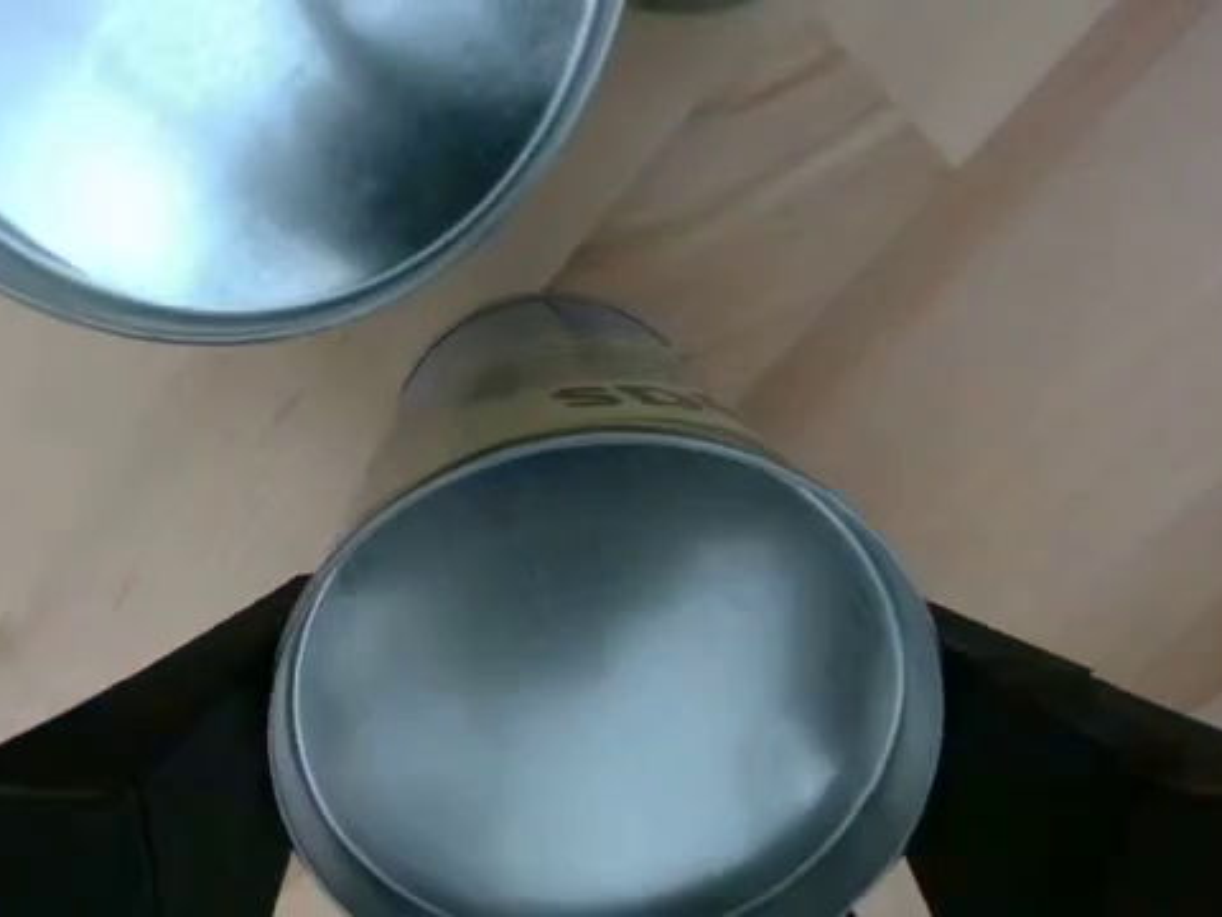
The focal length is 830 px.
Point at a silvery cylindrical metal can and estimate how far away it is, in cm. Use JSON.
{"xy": [607, 717], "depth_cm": 8.2}
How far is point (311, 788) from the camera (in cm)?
8.0
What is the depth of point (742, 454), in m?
0.072
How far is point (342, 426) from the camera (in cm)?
16.8
